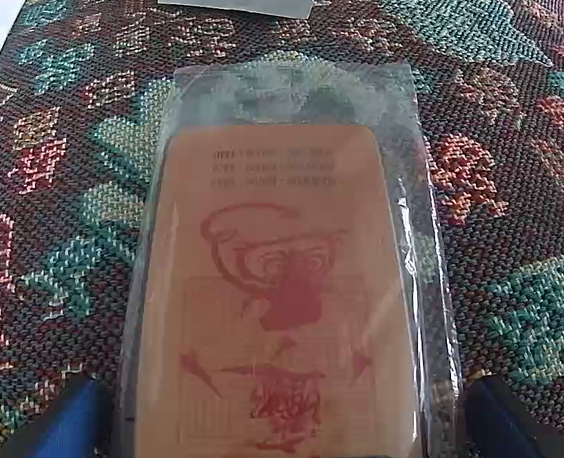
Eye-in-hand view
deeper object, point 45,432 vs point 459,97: point 459,97
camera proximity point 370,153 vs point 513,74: point 370,153
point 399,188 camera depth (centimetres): 14.0
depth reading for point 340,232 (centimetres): 11.8
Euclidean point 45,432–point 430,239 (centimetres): 12.2
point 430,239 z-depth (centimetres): 13.1
